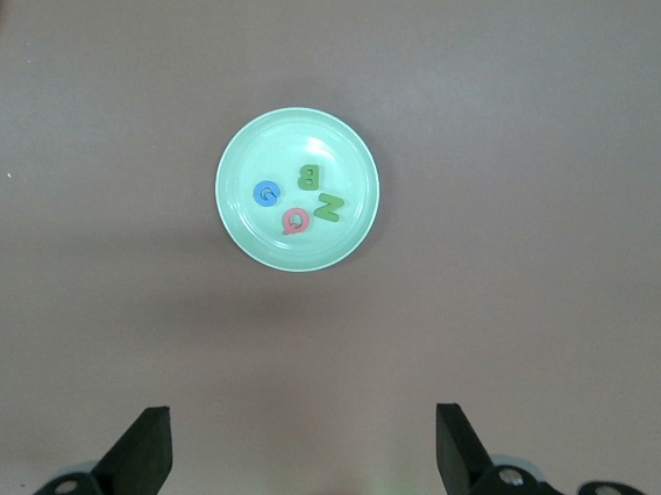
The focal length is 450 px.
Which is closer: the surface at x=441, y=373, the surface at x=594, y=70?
The surface at x=594, y=70 is in front.
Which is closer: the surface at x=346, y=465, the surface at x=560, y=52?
The surface at x=560, y=52 is in front.
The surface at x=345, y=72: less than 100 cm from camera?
yes
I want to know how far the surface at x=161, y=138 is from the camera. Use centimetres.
The depth is 56.3 cm.
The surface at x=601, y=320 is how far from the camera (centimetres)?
Estimated at 58.9 cm.
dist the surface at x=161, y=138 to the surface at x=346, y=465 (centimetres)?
Straight line: 51.4 cm.
